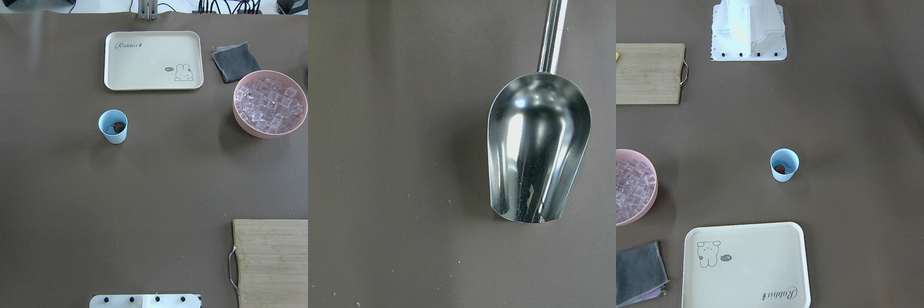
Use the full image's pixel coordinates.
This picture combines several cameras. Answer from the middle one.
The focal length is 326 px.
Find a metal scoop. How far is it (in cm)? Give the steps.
Position in the image: (537, 151)
Edge pixels: (489, 111), (589, 111)
Size in pixels = 589 - 489 = 100 px
True size ~ 9.2 cm
Distance = focal length * true size / size in pixels = 326 * 9.2 / 100 = 30.0 cm
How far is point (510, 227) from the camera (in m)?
0.337
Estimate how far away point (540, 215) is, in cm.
32.1
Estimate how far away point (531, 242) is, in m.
0.335
